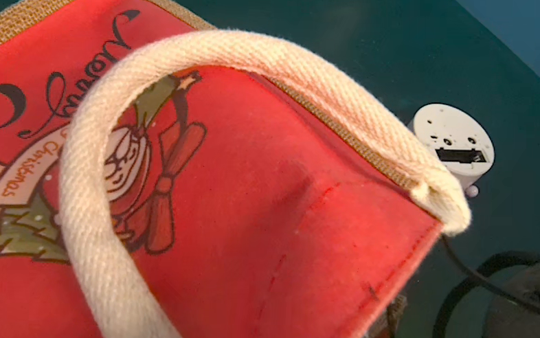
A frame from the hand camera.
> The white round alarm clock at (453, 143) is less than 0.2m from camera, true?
no
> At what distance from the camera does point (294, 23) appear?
About 0.532m.
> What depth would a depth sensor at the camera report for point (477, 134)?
The camera is 0.463m from point (477, 134).
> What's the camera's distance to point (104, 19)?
Close to 0.244m.
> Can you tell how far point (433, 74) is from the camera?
I'd say 0.557m.
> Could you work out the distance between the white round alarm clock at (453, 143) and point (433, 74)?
Roughly 0.135m in a straight line.
